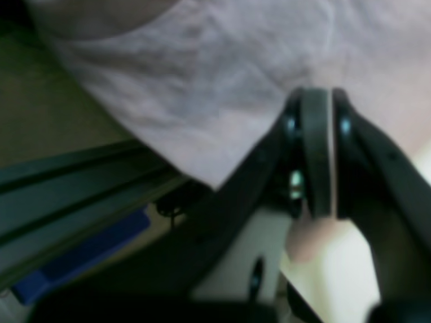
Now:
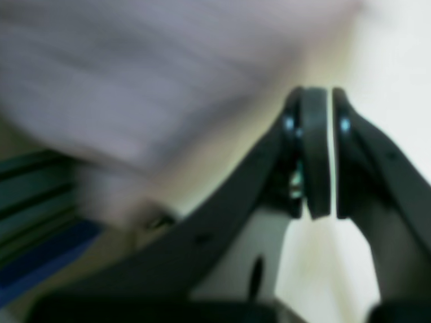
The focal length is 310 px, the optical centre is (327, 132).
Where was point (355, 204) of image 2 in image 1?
on the gripper
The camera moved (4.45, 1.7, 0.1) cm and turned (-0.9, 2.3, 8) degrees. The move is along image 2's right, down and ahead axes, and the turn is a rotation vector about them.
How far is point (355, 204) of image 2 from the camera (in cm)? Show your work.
Match in image 1: it moves with the camera, so can't triangulate
Estimated depth: about 10.0 cm
